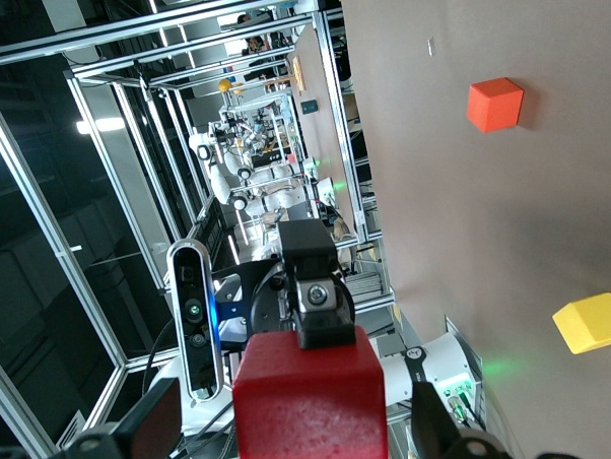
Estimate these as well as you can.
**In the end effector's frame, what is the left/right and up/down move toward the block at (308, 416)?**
0.4 centimetres to the right; 0.4 centimetres down

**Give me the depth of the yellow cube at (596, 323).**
42.4 centimetres

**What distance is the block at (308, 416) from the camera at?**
14.9 centimetres

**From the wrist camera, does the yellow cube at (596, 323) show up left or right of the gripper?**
right

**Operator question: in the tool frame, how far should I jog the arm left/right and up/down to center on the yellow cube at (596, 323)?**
30.8 centimetres to the right; 5.5 centimetres down

